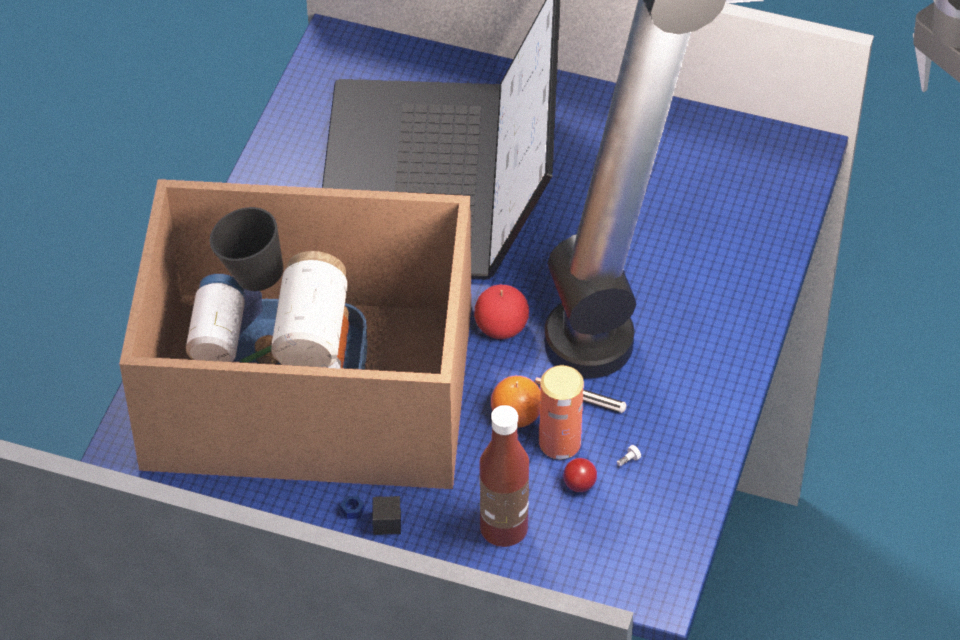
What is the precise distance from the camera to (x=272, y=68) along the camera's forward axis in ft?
16.34

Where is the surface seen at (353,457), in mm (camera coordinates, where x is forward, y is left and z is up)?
(3210, 158, -172)

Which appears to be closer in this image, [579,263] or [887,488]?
[579,263]

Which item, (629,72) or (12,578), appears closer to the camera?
(12,578)

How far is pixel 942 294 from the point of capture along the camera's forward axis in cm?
461.7

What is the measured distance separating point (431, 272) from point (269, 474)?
0.35 m

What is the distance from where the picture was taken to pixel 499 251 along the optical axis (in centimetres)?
342.5

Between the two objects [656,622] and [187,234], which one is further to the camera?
[187,234]

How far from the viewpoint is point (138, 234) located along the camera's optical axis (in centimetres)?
471.6

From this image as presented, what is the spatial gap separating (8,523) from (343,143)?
109.9 cm

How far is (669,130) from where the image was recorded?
3.63m

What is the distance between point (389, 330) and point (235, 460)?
0.989 feet

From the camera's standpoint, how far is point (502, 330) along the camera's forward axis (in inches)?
132.24

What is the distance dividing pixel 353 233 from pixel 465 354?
0.22m

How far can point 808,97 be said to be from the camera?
3.59 metres

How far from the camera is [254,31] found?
5.04 meters

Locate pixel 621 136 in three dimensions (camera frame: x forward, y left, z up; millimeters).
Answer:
(3057, -168, 218)
